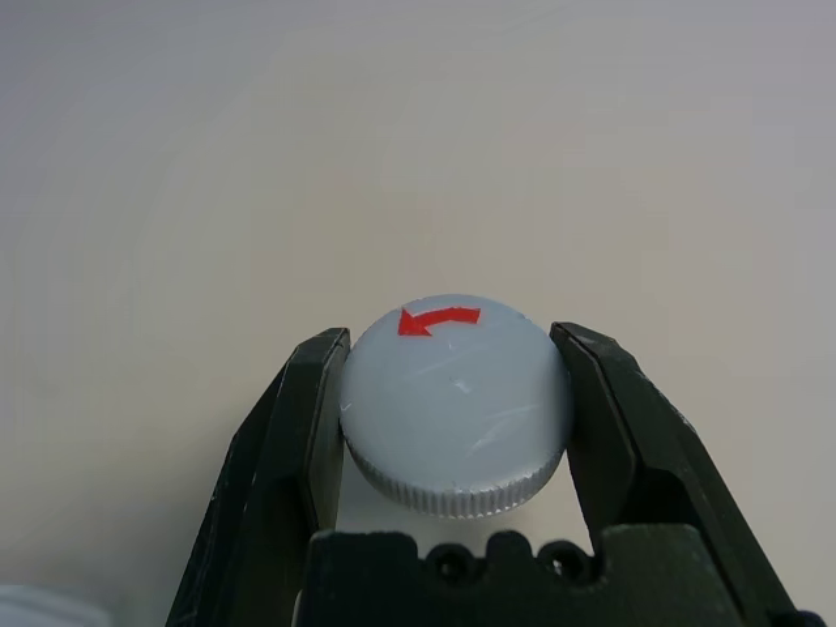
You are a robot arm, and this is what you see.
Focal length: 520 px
How far away does the round grey cap @ column 457, row 412 sit from the point where this was shot (cm)? 10.0 centimetres
How wide does the round grey cap @ column 457, row 412 measure (cm)? 4.6 centimetres
